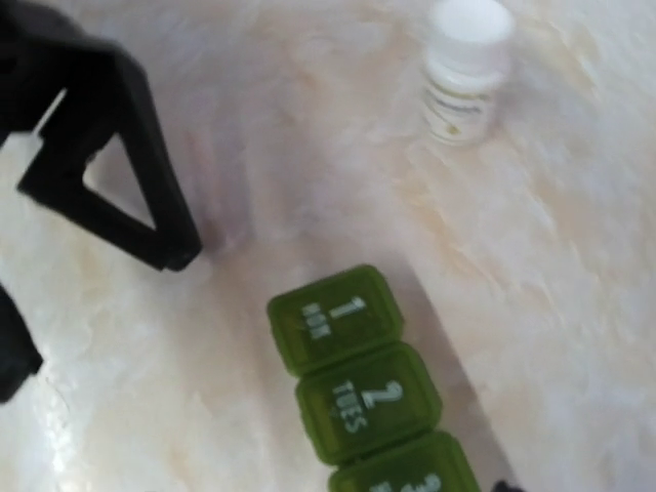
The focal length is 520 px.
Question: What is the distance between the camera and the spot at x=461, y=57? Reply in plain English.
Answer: In camera coordinates, the spot at x=461, y=57 has a depth of 179 mm.

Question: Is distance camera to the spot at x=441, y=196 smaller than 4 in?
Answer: no

